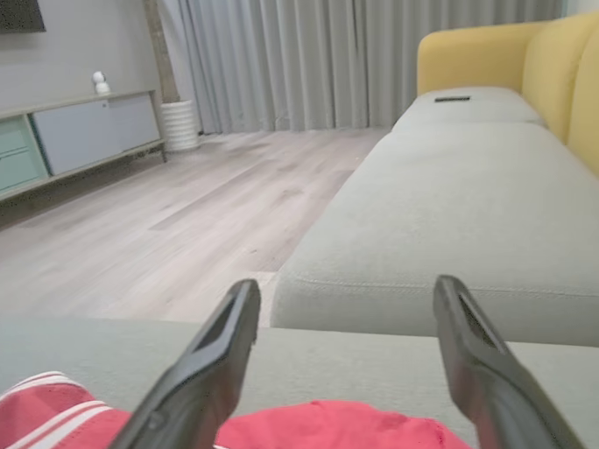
What depth would a depth sensor at the camera report for the jersey at x=348, y=440? In cm, please. Roughly is fine. Answer in a sentence.
Answer:
In camera coordinates, the jersey at x=348, y=440 has a depth of 25 cm.
What depth would a depth sensor at the camera report for the spot at x=542, y=4? In cm, please. Roughly is fine. Answer in a sentence.
Answer:
In camera coordinates, the spot at x=542, y=4 has a depth of 299 cm.
What depth would a depth sensor at the camera report for the spot at x=517, y=31? In cm, please. Roughly is fine. Answer in a sentence.
Answer:
In camera coordinates, the spot at x=517, y=31 has a depth of 236 cm.
What depth would a depth sensor at the camera report for the spot at x=355, y=100? In cm, please. Roughly is fine. Answer in a sentence.
Answer:
In camera coordinates, the spot at x=355, y=100 has a depth of 368 cm.
What depth would a depth sensor at the camera report for the spot at x=239, y=44? In cm, please. Roughly is fine. Answer in a sentence.
Answer:
In camera coordinates, the spot at x=239, y=44 has a depth of 385 cm.
What depth would a depth sensor at the camera report for the spot at x=253, y=164? In cm, please. Roughly is fine. Answer in a sentence.
Answer:
In camera coordinates, the spot at x=253, y=164 has a depth of 282 cm.
Is the spot at x=345, y=250 nearer than 140 cm to the camera or not?
Answer:
Yes
The spot at x=481, y=403 is how far from the camera? In cm, please. Roughly is fine. Answer in a sentence.
Answer:
The distance between the lens and the spot at x=481, y=403 is 7 cm.
